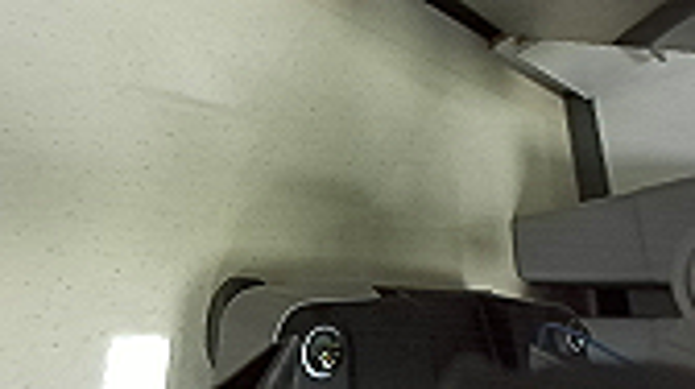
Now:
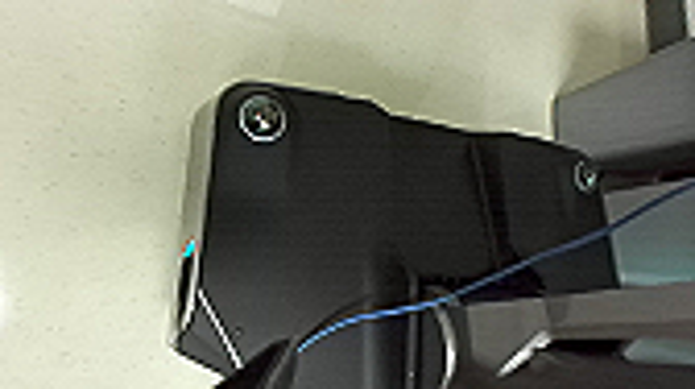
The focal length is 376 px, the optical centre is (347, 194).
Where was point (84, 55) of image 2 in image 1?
[75, 227]
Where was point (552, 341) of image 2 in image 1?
out of view
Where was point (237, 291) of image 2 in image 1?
out of view
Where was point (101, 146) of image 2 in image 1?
[91, 333]
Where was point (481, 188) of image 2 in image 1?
[496, 360]
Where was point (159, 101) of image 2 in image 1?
[158, 270]
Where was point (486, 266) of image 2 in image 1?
out of view
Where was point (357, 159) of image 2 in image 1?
[406, 372]
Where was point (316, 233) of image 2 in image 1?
out of view
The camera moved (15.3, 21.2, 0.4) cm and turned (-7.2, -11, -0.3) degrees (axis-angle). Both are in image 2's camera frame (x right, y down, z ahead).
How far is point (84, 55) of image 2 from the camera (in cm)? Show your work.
Same point in image 1: (75, 227)
Lens distortion: small
With the camera's turn undone = (75, 227) rotated by (7.2, 11, 0.3) degrees = (173, 177)
Disparity in y = 177 − 55 = 122 px
Pixels from centre = 177 − 194 = -17 px
Depth = (focal length × move down − pixels from centre × move ahead) ÷ disparity = (376 × 21.2 − (-17) × 0.4) ÷ 122 = (7971.2 − (-6.8)) ÷ 122 = 7978 ÷ 122 = 65.4 cm
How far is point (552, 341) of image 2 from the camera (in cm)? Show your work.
Same point in image 1: out of view, so can't triangulate
Depth by eye ≈ 29.5 cm
